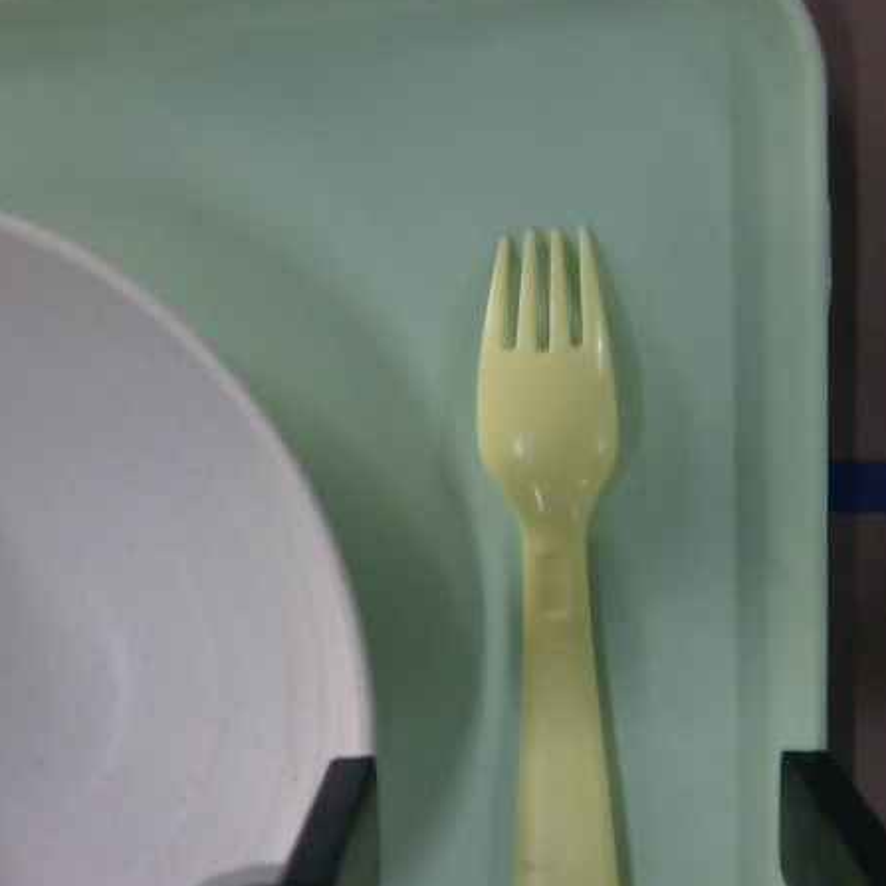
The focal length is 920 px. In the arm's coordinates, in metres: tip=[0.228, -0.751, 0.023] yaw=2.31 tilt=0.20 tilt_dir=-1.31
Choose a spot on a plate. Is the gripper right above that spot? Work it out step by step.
Plate: at (153, 670)
Spot straight below the gripper: (586, 762)
Offset right in the image ~ -0.091 m
Offset up in the image ~ 0.016 m
Image right, in the arm's axes = (cos(yaw), sin(yaw)) = (cos(2.31), sin(2.31)) = (-0.674, 0.739)
Image up, in the arm's axes = (-sin(yaw), cos(yaw)) = (-0.739, -0.674)
Move = offset right * image right + offset up * image up = -0.091 * (-0.674, 0.739) + 0.016 * (-0.739, -0.674) = (0.050, -0.078) m
New position = tip + move = (0.228, -0.751) + (0.050, -0.078) = (0.278, -0.829) m
Length of the move = sqrt(0.050**2 + (-0.078)**2) = 0.093 m
Lined up (within 0.02 m)? 0.093 >= 0.02, so no
